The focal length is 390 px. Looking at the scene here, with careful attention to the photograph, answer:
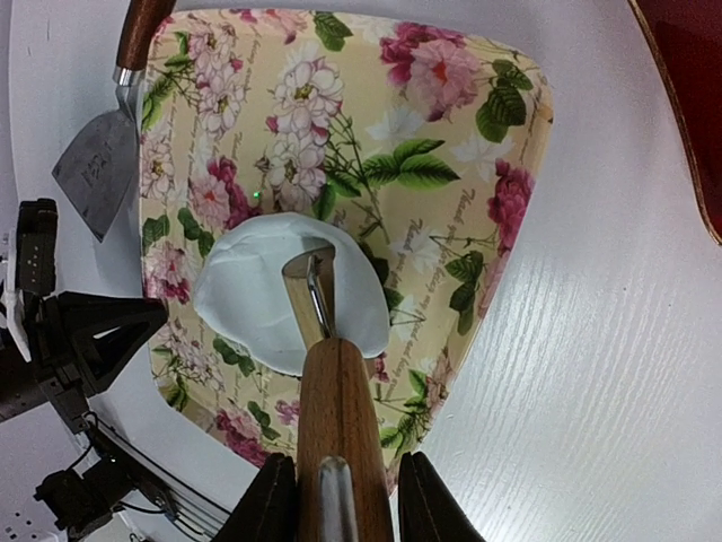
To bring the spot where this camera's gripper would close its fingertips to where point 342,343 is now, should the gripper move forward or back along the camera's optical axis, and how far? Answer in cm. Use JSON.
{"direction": "forward", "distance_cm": 3.8}

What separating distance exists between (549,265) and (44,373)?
0.280 meters

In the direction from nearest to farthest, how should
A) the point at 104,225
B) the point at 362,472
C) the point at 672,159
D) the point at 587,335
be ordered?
the point at 362,472
the point at 672,159
the point at 587,335
the point at 104,225

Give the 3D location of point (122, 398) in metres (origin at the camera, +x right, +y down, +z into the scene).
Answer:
(-0.274, 0.151, 0.392)

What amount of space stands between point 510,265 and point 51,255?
244 mm

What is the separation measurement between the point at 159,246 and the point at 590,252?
258 millimetres

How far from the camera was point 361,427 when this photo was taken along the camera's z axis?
0.097 m

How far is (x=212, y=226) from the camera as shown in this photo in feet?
0.721

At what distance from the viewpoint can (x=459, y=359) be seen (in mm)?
178

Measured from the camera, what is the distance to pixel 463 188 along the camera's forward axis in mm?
152

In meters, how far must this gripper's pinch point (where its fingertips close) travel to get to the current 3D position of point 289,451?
0.191

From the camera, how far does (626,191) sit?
0.125 m

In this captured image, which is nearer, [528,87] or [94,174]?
[528,87]

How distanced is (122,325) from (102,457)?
414 millimetres

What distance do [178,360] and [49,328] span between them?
11.1 cm

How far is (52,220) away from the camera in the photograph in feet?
0.571

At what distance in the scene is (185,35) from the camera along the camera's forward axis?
0.597ft

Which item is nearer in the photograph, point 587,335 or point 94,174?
point 587,335

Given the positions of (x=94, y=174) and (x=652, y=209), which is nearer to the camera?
(x=652, y=209)

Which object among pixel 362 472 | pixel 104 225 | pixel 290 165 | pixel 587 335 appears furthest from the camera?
pixel 104 225

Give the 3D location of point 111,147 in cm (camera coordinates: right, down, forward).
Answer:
(-17.3, -8.9, 23.3)

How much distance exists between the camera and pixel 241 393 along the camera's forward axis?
263mm

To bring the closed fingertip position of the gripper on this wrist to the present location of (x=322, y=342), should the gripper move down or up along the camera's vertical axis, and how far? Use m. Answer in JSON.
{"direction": "up", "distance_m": 0.026}

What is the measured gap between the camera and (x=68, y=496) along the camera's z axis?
34.4 cm

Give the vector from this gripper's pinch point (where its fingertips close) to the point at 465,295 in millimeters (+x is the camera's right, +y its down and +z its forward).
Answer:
(48, -41, 75)

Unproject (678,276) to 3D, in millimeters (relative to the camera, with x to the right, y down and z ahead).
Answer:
(136, 2, 123)

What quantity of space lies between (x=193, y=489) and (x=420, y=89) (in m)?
0.475
